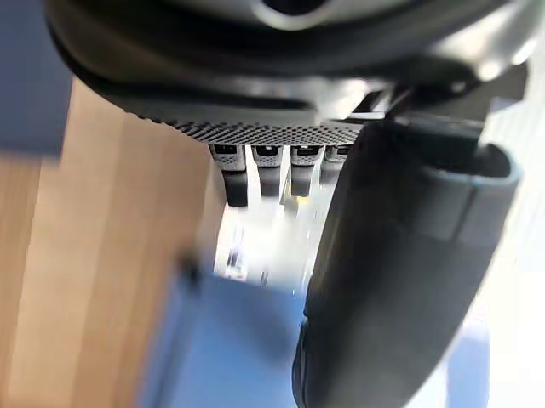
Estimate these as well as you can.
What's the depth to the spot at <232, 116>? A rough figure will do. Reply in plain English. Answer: I'd say 6 centimetres.
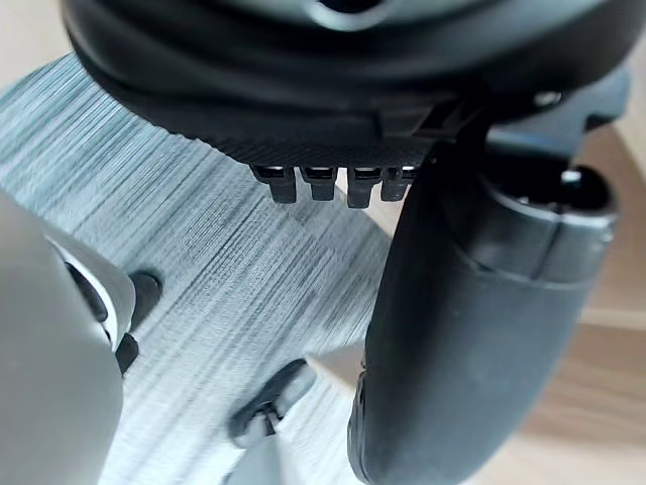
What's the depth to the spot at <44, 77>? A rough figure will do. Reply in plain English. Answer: I'd say 47 centimetres.
